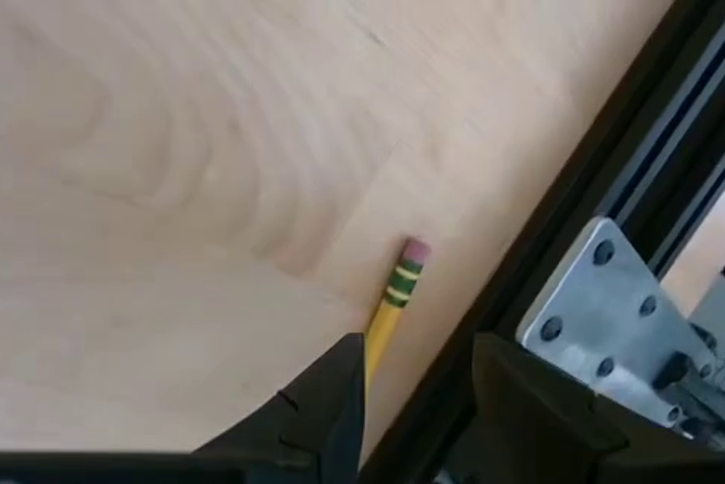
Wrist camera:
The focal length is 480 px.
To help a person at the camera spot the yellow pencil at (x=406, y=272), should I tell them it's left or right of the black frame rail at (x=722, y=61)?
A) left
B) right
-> A) left
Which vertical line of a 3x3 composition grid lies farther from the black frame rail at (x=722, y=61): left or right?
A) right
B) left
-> B) left
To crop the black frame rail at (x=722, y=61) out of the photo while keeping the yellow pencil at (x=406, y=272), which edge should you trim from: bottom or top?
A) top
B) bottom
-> A) top
